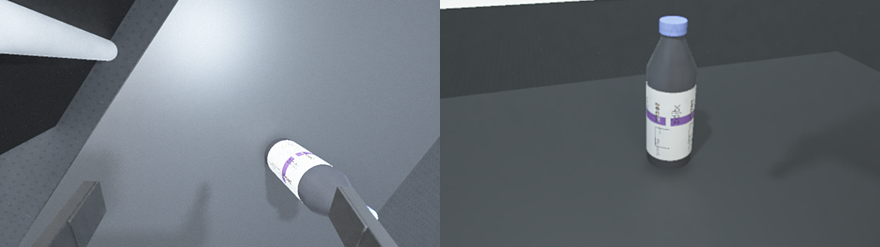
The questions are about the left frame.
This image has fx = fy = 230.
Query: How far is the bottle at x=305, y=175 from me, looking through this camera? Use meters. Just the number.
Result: 0.284
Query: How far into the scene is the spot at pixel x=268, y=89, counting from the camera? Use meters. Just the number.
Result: 0.370
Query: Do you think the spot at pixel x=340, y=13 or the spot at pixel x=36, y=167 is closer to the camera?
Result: spot at pixel x=340, y=13
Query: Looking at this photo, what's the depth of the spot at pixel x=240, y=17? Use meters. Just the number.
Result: 0.335
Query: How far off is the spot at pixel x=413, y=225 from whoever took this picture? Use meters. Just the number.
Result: 1.718
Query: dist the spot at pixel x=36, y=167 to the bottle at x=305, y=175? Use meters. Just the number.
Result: 1.293
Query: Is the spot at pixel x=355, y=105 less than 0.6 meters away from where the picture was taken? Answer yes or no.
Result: Yes
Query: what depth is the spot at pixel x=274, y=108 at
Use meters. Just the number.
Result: 0.379
